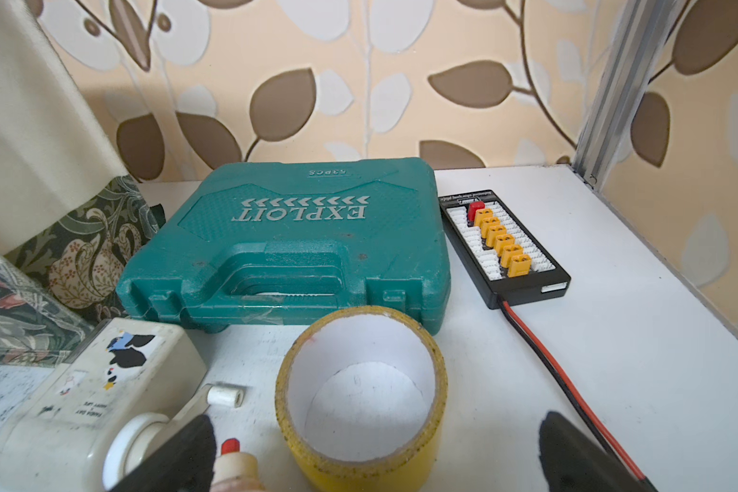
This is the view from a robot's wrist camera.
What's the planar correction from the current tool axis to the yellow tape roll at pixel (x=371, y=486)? right: 0.2 cm, down: 5.9 cm
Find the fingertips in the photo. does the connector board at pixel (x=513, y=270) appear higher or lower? higher
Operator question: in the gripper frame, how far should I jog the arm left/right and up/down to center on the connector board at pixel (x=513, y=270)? right: 12.2 cm, down: 4.2 cm
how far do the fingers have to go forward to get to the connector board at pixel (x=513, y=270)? about 17.1 cm
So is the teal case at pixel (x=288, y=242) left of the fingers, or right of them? left
